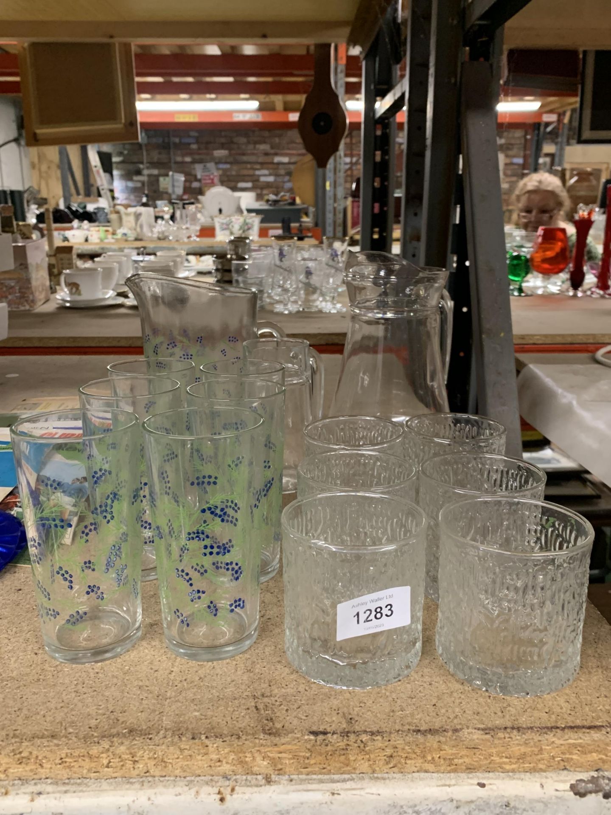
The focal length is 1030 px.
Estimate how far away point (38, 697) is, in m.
1.00
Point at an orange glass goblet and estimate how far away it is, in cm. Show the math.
Position in the image: (550, 251)
Endpoints: (546, 274), (554, 226)
Span in the image = √((554 − 546)² + (274 − 226)²) = 49 px
True span ≈ 11.3 cm
Distance from the camera = focal length × true span ÷ span in the image = 1030 × 11.3 ÷ 49 = 237.5 cm
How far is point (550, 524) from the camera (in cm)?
106.5
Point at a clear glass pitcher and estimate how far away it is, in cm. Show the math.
Position in the image: (393, 338)
Endpoints: (392, 418), (397, 257)
Span in the image = √((397 − 392)² + (418 − 257)²) = 161 px
True span ≈ 19.7 cm
Distance from the camera = focal length × true span ÷ span in the image = 1030 × 19.7 ÷ 161 = 126.0 cm
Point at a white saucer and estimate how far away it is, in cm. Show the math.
Position in the image: (92, 302)
Endpoints: (59, 302), (124, 301)
Span in the image = √((124 − 59)² + (302 − 301)²) = 65 px
True span ≈ 14.5 cm
Distance from the camera = focal length × true span ÷ span in the image = 1030 × 14.5 ÷ 65 = 229.8 cm
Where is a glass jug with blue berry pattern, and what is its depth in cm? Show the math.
Position in the image: (195, 318)
Endpoints: (138, 306), (282, 336)
Span in the image = √((282 − 138)² + (336 − 306)²) = 147 px
True span ≈ 18.0 cm
Distance from the camera = focal length × true span ÷ span in the image = 1030 × 18.0 ÷ 147 = 126.1 cm
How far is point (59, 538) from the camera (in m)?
1.03
